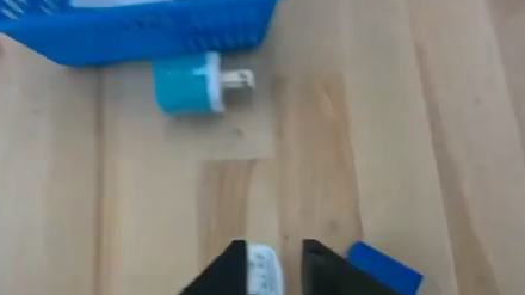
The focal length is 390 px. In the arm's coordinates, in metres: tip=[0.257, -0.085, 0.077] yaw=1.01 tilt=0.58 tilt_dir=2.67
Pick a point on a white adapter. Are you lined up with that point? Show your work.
White adapter: at (263, 282)
Spot straight below the gripper: (273, 263)
Offset right in the picture ≈ -0.005 m
Offset up in the picture ≈ -0.008 m
Picture right, in the arm's axes = (cos(yaw), sin(yaw)) = (cos(1.01), sin(1.01)) = (0.532, 0.847)
Picture up, in the arm's axes = (-sin(yaw), cos(yaw)) = (-0.847, 0.532)
Move = offset right × picture right + offset up × picture up = -0.005 × (0.532, 0.847) + (-0.008) × (-0.847, 0.532) = (0.004, -0.008) m
Goal = tip + move = (0.257, -0.085) + (0.004, -0.008) = (0.261, -0.093) m
Distance to move = √(0.004² + (-0.008)²) = 0.009 m
Lined up (within 0.02 m)? 0.009 < 0.02, so yes
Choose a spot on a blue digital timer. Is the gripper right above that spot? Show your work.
Blue digital timer: at (381, 268)
Spot straight below the gripper: (273, 263)
Offset right in the picture ≈ 0.053 m
Offset up in the picture ≈ -0.001 m
Picture right, in the arm's axes = (cos(yaw), sin(yaw)) = (cos(1.01), sin(1.01)) = (0.532, 0.847)
Picture up, in the arm's axes = (-sin(yaw), cos(yaw)) = (-0.847, 0.532)
Move = offset right × picture right + offset up × picture up = 0.053 × (0.532, 0.847) + (-0.001) × (-0.847, 0.532) = (0.029, 0.044) m
Goal = tip + move = (0.257, -0.085) + (0.029, 0.044) = (0.286, -0.041) m
Distance to move = √(0.029² + 0.044²) = 0.053 m
Lined up (within 0.02 m)? 0.053 ≥ 0.02, so no
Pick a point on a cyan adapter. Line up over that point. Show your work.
Cyan adapter: at (190, 86)
Spot straight below the gripper: (273, 263)
Offset right in the picture ≈ -0.040 m
Offset up in the picture ≈ 0.090 m
Picture right, in the arm's axes = (cos(yaw), sin(yaw)) = (cos(1.01), sin(1.01)) = (0.532, 0.847)
Picture up, in the arm's axes = (-sin(yaw), cos(yaw)) = (-0.847, 0.532)
Move = offset right × picture right + offset up × picture up = -0.040 × (0.532, 0.847) + 0.090 × (-0.847, 0.532) = (-0.098, 0.014) m
Goal = tip + move = (0.257, -0.085) + (-0.098, 0.014) = (0.159, -0.071) m
Distance to move = √((-0.098)² + 0.014²) = 0.099 m
Already lined up (within 0.02 m)? 0.099 ≥ 0.02, so no
